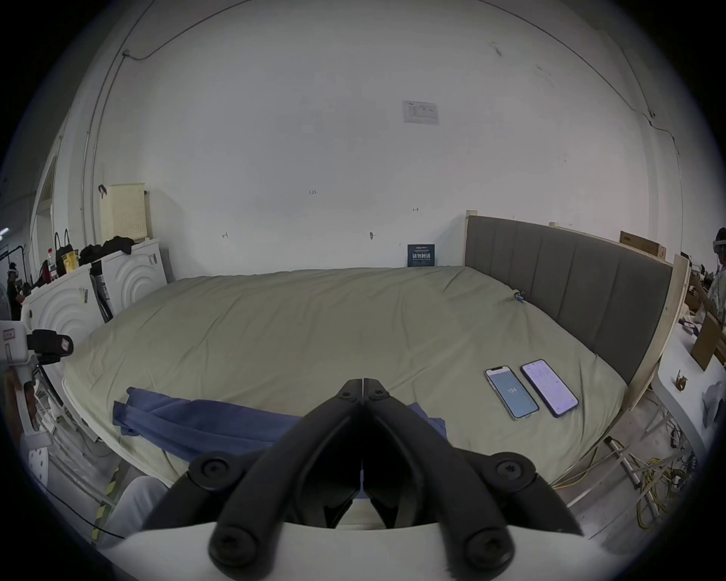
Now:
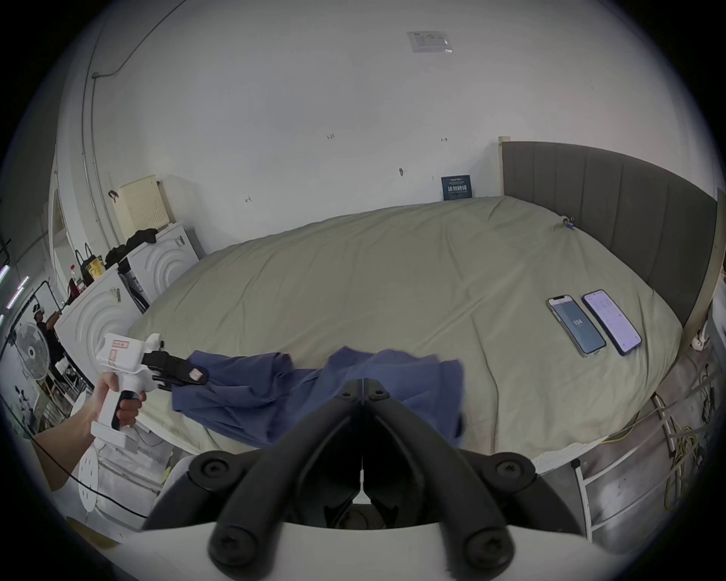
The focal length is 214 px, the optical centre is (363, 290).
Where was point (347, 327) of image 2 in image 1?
[301, 383]
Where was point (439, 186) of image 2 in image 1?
[405, 252]
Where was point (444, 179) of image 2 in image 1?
[410, 247]
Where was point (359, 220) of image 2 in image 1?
[325, 278]
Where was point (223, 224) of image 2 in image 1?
[197, 253]
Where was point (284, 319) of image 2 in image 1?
[245, 366]
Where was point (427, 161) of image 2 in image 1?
[396, 228]
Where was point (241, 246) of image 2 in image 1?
[210, 280]
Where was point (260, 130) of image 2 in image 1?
[250, 170]
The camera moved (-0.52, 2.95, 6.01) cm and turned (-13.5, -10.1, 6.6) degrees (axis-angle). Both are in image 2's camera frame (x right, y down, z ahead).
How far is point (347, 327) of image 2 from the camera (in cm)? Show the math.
Same point in image 1: (301, 383)
Lens distortion: too large to triangulate
Depth ≈ 40.1 cm
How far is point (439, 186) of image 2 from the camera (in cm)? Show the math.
Same point in image 1: (405, 252)
Lens distortion: too large to triangulate
Depth ≈ 108.6 cm
